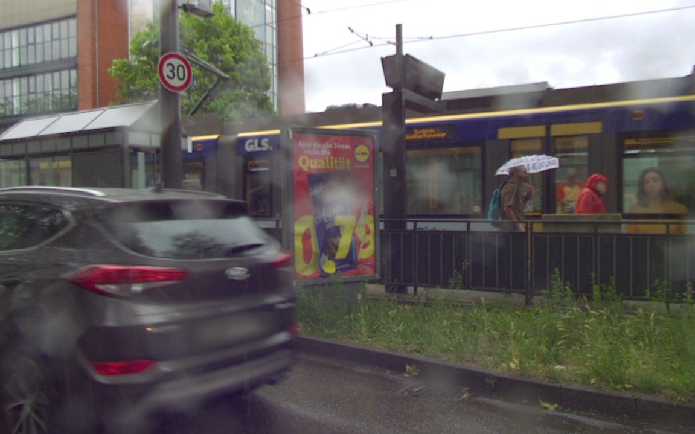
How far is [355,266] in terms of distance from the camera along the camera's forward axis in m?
7.61

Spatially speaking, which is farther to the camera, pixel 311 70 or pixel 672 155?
pixel 672 155

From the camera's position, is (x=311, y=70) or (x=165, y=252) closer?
(x=165, y=252)

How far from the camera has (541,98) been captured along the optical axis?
9.96m

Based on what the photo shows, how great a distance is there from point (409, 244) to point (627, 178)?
3702 mm

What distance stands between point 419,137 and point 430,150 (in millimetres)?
292

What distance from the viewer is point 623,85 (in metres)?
9.49

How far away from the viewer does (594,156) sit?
9.44m

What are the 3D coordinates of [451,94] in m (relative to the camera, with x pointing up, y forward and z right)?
(2.09, 10.70, 1.81)

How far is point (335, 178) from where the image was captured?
24.2ft

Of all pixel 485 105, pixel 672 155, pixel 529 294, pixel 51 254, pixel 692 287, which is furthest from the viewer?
pixel 485 105

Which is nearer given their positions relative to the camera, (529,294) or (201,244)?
(201,244)

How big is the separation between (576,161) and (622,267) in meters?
2.96

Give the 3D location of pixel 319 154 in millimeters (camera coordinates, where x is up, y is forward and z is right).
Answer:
(738, 7268, -343)

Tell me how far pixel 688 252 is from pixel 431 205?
4521 millimetres

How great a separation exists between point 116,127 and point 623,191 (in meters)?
8.23

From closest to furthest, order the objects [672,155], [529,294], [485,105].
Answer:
[529,294]
[672,155]
[485,105]

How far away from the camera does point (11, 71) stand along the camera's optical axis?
3924cm

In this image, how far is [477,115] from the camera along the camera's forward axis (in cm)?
1023

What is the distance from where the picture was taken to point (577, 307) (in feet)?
20.9

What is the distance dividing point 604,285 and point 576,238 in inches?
23.0

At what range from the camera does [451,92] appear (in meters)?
10.7

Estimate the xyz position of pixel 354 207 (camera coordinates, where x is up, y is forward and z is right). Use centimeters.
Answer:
(11, 752, 8)
